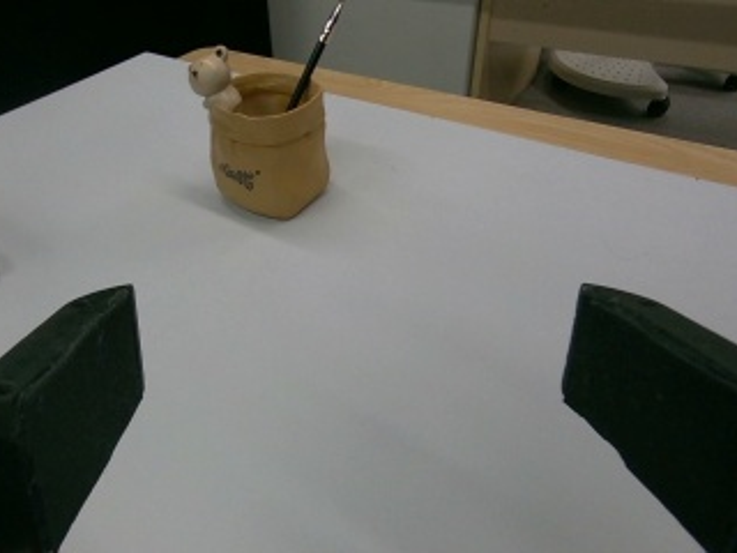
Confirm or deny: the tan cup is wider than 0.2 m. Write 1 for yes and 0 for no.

0

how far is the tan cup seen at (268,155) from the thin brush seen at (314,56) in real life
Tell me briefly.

Around 0.08 m, point to point.

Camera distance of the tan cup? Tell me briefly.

0.31 m.

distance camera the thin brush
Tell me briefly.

The depth is 0.33 m.

